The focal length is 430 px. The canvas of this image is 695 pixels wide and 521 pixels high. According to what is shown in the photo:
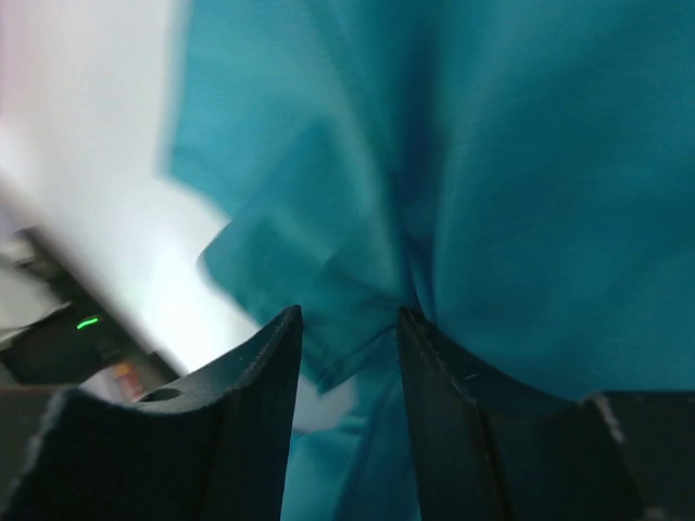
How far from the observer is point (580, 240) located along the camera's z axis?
10.4 centimetres

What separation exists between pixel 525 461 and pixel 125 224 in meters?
0.271

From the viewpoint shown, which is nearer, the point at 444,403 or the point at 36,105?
the point at 444,403

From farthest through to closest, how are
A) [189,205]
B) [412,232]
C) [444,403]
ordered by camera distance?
[189,205] → [412,232] → [444,403]

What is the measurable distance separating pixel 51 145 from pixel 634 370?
0.320 m

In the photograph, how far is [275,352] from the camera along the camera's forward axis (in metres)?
0.099

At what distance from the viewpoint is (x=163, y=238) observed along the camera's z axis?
0.795 ft

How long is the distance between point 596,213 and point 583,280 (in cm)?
1.8

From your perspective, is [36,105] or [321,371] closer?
[321,371]

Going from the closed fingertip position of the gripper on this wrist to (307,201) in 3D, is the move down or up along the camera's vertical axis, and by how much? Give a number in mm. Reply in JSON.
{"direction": "up", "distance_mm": 38}

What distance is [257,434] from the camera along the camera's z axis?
0.262 ft

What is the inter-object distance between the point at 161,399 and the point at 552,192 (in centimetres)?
9.6

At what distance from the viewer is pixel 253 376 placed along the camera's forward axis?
3.31 inches

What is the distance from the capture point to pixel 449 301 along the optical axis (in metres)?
0.129

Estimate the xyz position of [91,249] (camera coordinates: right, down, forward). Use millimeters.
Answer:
(-194, -11, 314)

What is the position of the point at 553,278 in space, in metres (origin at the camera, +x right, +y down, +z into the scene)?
(0.053, 0.004, 0.111)

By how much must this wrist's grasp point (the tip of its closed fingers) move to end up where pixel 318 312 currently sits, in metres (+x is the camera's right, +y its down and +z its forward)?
(-0.011, 0.001, 0.007)

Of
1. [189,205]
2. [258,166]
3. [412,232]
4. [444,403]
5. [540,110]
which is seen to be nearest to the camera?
[444,403]

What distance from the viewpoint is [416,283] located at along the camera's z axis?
14.0cm

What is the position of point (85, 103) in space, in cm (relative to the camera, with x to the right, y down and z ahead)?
(-13.7, -8.2, 21.4)

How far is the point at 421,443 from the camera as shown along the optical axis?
0.096m

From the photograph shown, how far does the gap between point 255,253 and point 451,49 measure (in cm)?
10.2

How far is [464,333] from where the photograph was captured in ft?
0.431

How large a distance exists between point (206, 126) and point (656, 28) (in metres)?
0.145

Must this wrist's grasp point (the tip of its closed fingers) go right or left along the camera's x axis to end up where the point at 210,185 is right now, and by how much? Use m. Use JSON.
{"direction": "left", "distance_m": 0.060}

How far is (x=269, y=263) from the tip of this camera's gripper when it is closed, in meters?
0.039

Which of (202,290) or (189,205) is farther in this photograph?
(202,290)
